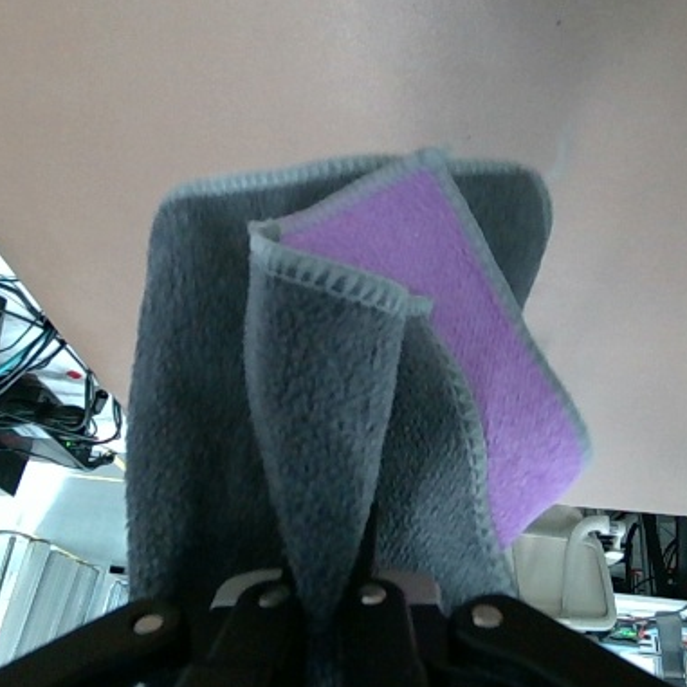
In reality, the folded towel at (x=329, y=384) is 102 mm wide.
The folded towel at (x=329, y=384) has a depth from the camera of 128 mm.
